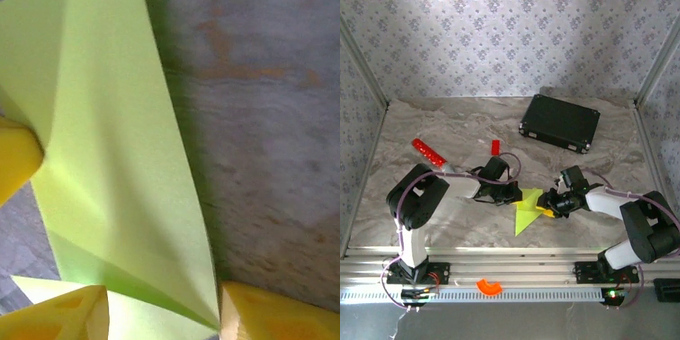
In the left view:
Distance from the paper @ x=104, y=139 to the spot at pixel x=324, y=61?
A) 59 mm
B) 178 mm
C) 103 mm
A
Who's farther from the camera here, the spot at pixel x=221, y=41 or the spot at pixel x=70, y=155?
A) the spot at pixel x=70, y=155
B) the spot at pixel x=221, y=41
A
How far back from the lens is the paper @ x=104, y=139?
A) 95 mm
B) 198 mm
A
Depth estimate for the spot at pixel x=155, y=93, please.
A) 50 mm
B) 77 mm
B
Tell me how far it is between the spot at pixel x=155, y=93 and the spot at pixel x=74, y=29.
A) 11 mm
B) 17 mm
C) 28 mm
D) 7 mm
C
